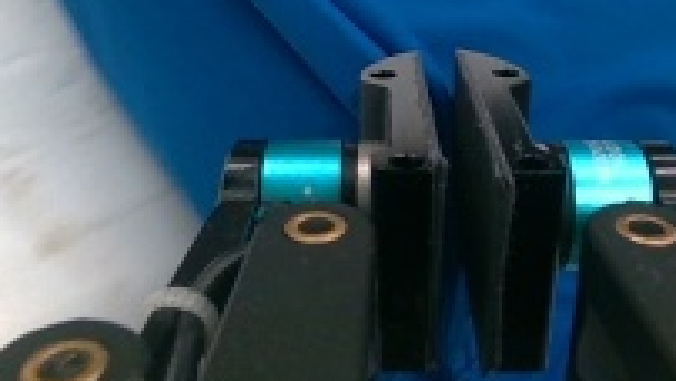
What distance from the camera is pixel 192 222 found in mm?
171

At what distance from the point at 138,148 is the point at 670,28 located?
0.174 metres

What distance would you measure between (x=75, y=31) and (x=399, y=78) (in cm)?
11.8

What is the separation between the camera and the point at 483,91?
9.9 centimetres

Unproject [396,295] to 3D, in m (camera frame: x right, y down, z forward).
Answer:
(0.007, 0.013, 0.091)

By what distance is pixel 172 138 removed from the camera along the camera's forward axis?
0.554ft

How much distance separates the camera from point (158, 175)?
17.5 cm

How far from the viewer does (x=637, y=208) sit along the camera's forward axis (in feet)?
0.254

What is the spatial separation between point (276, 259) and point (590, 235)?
32mm

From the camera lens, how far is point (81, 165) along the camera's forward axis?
0.173 metres

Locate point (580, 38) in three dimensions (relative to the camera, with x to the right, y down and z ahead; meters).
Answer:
(0.077, -0.048, 0.223)

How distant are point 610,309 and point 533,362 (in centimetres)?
2.4

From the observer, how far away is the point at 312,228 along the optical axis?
0.077m

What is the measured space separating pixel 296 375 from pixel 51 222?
12.3 centimetres

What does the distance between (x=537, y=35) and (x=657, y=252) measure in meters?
0.163

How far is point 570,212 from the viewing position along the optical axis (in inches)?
3.37

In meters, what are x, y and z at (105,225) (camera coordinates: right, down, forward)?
(-0.052, 0.007, 0.166)

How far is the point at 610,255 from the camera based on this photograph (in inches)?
2.77
